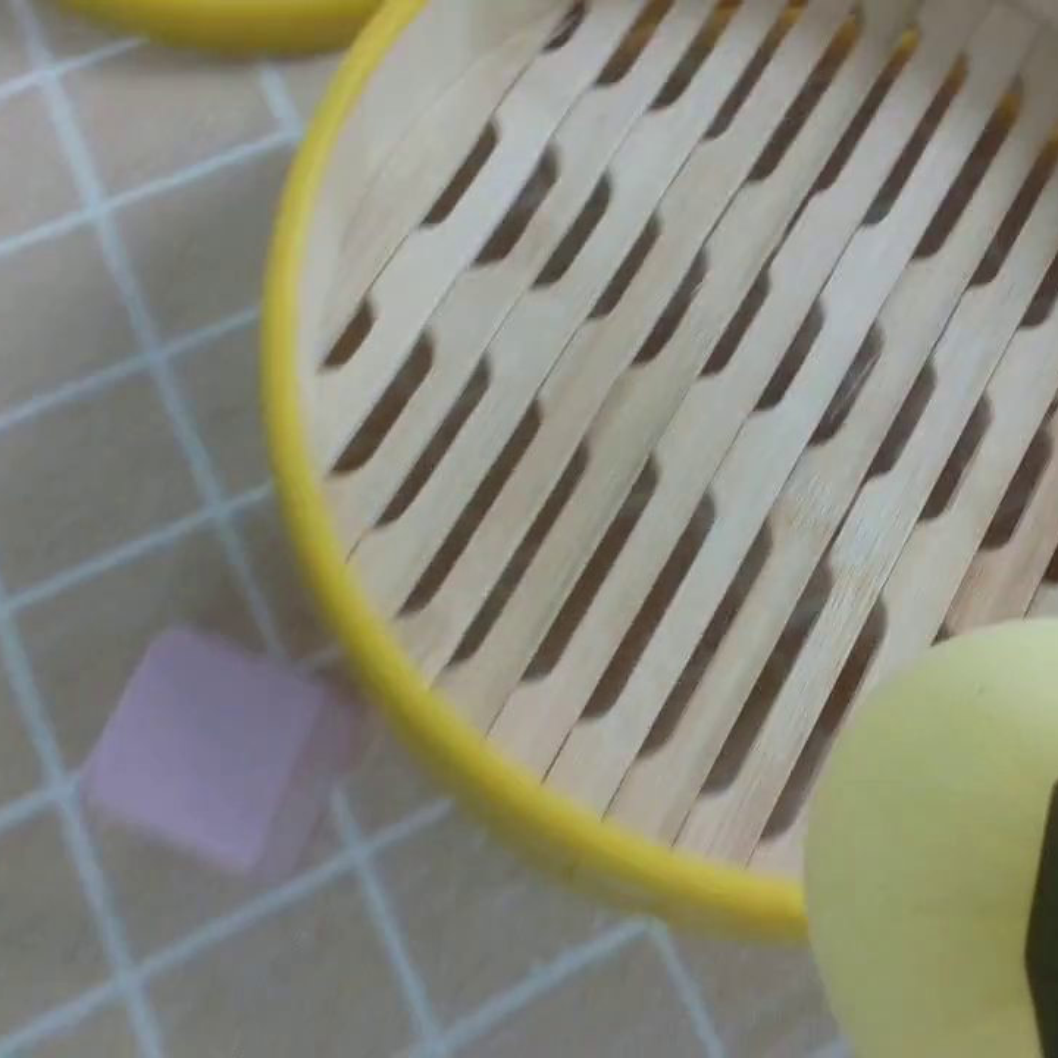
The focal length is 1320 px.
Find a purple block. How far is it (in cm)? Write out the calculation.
Pixel: (225, 751)
Edges: (121, 702), (325, 804)
Span in pixels = √((325 − 121)² + (804 − 702)²) = 228 px
True span ≈ 4.3 cm
Depth = focal length × true span ÷ span in pixels = 1320 × 4.3 ÷ 228 = 24.9 cm
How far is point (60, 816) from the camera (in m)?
0.269
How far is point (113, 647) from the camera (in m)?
0.281
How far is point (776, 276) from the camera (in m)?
0.293
